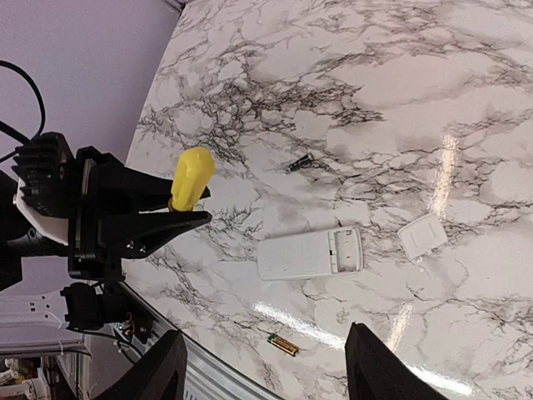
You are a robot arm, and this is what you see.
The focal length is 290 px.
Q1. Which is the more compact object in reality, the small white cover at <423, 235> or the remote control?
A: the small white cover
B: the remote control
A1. A

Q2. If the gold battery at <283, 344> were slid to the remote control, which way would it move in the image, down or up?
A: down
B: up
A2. B

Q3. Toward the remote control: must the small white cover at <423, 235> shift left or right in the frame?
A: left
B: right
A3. A

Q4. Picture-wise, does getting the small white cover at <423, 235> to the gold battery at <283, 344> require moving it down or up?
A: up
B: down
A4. B

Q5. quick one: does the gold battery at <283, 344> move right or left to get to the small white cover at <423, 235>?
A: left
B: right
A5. B

